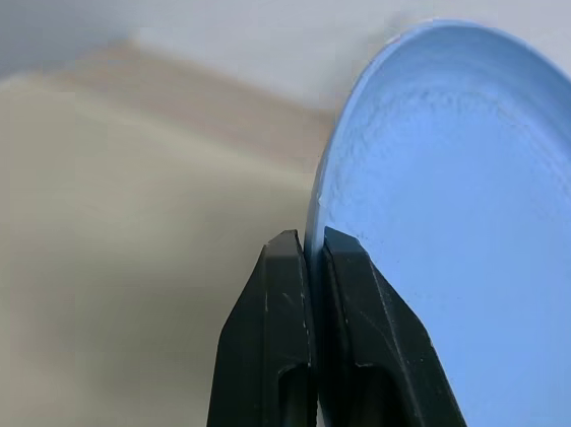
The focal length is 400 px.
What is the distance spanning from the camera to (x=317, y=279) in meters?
0.082

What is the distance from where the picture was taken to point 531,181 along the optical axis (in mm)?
177

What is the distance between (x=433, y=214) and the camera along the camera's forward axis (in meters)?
0.139

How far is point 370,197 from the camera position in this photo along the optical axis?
0.407 ft

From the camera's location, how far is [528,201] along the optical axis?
0.174 m

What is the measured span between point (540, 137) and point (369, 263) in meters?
0.149

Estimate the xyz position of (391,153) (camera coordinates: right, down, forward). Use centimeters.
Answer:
(3.5, -2.0, 13.3)

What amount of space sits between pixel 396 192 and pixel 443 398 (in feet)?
0.265

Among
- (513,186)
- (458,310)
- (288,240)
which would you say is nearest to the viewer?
(288,240)

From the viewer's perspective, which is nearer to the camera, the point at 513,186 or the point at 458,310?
the point at 458,310

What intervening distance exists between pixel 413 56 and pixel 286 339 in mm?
113

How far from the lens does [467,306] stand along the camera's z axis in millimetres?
137

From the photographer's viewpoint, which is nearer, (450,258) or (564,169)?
(450,258)

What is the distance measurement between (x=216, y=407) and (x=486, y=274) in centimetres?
12.1

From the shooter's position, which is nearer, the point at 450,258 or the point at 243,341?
the point at 243,341

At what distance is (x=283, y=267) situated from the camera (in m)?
0.076

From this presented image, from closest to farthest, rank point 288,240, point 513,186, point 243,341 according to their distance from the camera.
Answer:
point 243,341 < point 288,240 < point 513,186

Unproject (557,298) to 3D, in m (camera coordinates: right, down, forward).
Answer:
(0.112, 0.035, 0.168)

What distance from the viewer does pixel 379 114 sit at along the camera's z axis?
0.131m

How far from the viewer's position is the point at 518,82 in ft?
0.554

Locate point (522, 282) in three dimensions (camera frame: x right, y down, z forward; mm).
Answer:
(92, 27, 158)

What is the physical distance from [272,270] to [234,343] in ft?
0.055

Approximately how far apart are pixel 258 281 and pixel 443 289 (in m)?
0.082
